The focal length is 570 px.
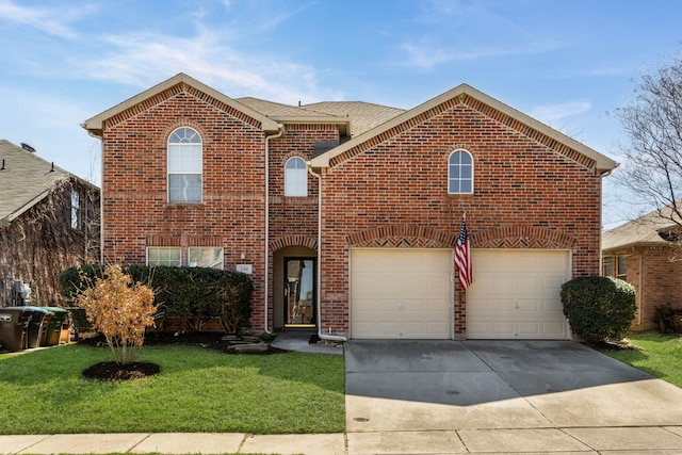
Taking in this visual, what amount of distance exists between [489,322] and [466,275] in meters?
1.46

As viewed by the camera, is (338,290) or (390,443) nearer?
(390,443)

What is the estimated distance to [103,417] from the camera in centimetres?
757

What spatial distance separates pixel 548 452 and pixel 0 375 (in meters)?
8.52

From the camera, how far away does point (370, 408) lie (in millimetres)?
8180

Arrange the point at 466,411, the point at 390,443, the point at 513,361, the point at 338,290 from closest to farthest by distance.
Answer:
the point at 390,443 → the point at 466,411 → the point at 513,361 → the point at 338,290

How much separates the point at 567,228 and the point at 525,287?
67.2 inches

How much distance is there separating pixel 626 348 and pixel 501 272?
312 centimetres

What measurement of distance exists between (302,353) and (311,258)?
4615 mm

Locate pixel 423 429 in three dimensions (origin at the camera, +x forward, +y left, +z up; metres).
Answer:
(7.31, -1.06, -2.59)

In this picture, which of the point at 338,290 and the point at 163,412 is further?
the point at 338,290

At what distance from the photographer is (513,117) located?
13.7m

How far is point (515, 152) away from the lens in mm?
13734

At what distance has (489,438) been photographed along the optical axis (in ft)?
23.0

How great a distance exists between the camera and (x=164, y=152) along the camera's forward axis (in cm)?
1465

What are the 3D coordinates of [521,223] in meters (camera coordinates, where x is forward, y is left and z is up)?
(13.59, -4.29, 0.10)

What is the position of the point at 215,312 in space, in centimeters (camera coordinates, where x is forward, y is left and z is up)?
(1347, 295, -201)

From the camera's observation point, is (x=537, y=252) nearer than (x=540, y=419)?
No

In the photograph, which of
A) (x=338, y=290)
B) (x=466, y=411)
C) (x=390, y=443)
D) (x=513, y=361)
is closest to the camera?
(x=390, y=443)

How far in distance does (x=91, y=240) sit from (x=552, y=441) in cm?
1700

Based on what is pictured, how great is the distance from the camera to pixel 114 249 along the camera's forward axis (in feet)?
47.8

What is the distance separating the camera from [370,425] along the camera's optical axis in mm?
7461

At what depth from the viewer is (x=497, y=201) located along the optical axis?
13633 millimetres
